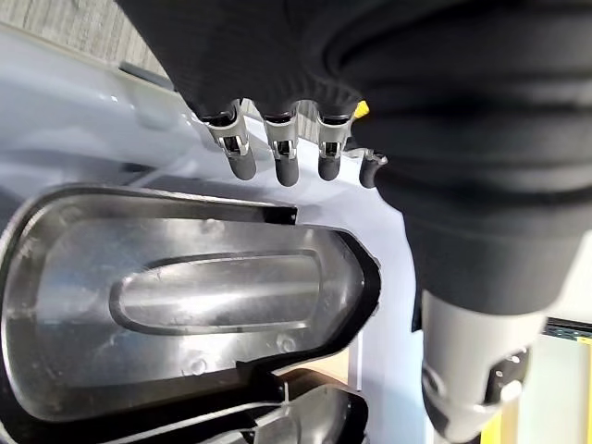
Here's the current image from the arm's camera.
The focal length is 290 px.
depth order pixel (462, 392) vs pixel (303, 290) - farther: pixel (303, 290)
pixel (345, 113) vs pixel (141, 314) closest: pixel (345, 113)
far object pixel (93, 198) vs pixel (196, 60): pixel (93, 198)
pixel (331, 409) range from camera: 13.0 inches
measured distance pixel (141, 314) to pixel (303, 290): 6.2 inches
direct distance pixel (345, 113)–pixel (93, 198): 6.5 inches
